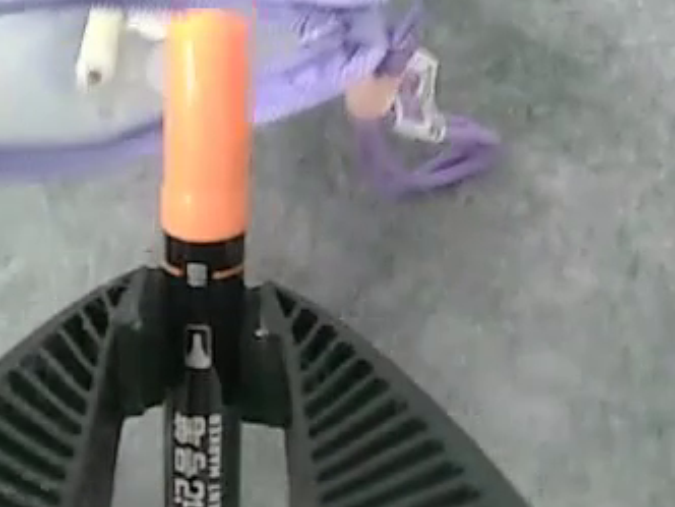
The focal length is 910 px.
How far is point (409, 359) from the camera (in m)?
0.332
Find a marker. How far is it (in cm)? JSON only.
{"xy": [204, 123], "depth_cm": 12.7}
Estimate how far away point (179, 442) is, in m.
0.130
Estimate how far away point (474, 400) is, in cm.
32.3
